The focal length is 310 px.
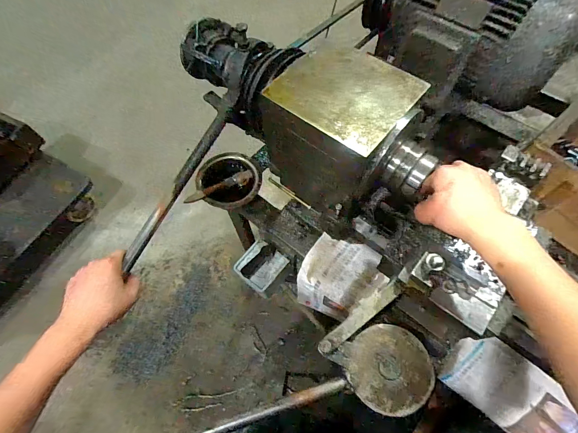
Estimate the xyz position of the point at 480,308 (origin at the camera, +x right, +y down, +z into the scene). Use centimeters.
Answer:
(23.4, 11.3, 38.3)

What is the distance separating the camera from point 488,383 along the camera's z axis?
1.673ft

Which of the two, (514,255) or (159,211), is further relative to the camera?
(159,211)

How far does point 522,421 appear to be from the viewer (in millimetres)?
490

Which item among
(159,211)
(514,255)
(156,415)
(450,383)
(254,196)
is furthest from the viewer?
(156,415)

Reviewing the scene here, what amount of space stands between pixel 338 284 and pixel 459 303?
0.836 ft

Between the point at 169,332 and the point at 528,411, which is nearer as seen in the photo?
the point at 528,411

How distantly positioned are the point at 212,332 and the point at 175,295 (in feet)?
0.753

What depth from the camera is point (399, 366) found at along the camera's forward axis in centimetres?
38.3

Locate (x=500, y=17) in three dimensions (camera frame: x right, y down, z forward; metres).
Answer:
(0.352, -0.333, 0.521)

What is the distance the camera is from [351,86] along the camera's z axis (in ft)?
1.388

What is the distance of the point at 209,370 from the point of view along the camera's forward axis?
1231mm

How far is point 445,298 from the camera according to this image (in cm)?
39.0

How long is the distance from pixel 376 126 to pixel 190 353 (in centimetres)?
119.2

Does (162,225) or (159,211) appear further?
(162,225)

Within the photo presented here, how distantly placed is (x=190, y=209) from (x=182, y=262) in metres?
0.243

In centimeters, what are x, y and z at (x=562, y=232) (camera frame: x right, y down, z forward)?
(51.3, 3.0, 58.6)

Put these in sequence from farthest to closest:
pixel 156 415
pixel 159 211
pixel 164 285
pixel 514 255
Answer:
pixel 164 285 > pixel 156 415 > pixel 159 211 > pixel 514 255

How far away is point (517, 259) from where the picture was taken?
0.290m

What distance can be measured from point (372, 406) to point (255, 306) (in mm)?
994

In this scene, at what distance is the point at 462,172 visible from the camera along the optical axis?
345 mm

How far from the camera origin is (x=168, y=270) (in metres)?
1.380

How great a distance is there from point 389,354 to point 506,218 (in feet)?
0.686
